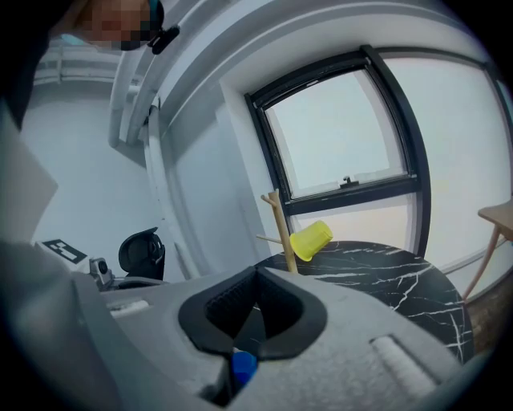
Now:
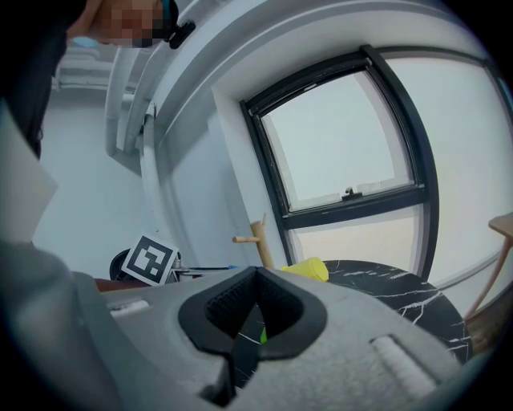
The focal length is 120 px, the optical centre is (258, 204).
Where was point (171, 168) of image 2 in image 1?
[175, 157]
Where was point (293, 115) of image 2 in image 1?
[296, 108]
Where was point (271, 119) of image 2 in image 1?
[274, 112]
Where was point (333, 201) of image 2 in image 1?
[331, 188]
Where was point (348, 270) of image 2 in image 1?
[347, 248]
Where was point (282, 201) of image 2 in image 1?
[285, 189]
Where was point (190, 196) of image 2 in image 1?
[196, 184]
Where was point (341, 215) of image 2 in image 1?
[339, 201]
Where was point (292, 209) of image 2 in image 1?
[293, 196]
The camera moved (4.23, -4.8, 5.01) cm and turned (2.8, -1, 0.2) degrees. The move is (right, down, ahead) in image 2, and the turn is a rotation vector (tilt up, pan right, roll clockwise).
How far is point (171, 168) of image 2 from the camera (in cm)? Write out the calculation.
In image 1: (175, 157)
Lens distortion: too large to triangulate
Depth: about 93.0 cm
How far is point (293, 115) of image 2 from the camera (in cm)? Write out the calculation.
In image 1: (296, 108)
Lens distortion: too large to triangulate
Depth: about 66.3 cm
